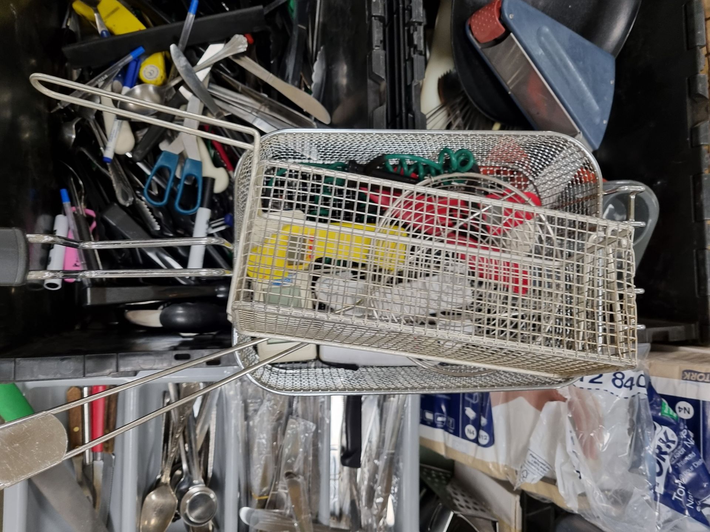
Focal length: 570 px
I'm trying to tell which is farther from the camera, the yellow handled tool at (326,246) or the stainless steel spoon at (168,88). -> The stainless steel spoon
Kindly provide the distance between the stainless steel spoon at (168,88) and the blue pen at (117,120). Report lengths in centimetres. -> 7.1 centimetres
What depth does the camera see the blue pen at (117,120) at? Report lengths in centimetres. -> 67.8 centimetres
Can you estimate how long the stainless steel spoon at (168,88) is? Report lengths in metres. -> 0.168 metres
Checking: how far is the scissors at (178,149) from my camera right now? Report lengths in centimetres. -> 70.2 centimetres
